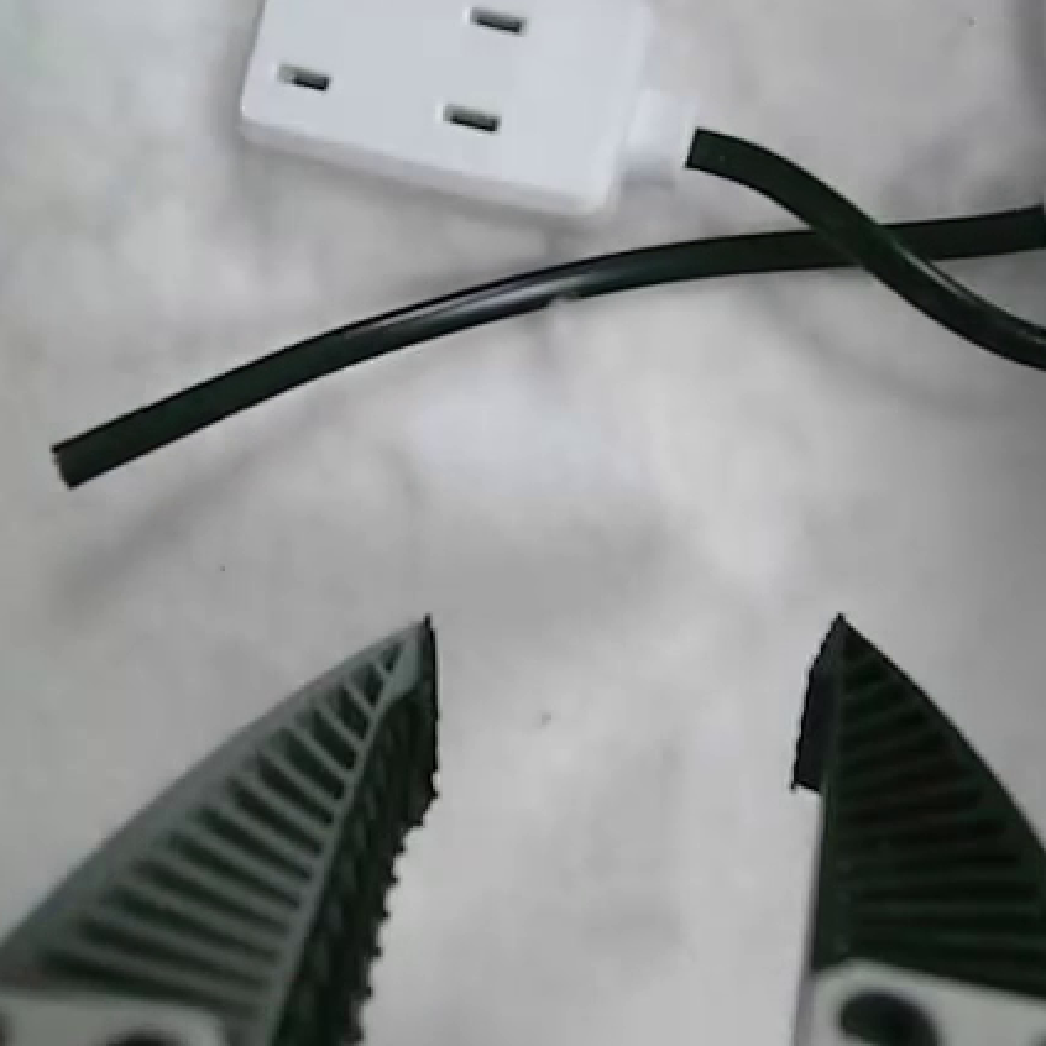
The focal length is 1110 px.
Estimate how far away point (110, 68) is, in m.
0.162
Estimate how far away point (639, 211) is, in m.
0.150
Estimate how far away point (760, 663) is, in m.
0.148
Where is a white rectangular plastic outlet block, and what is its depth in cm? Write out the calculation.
Pixel: (416, 63)
Opposite edges: (261, 22), (633, 115)
Apparent span = sqrt((633 - 261)^2 + (115 - 22)^2) = 383 px
Real span: about 4.8 cm
Depth = focal length * real span / apparent span = 1110 * 4.8 / 383 = 13.9 cm
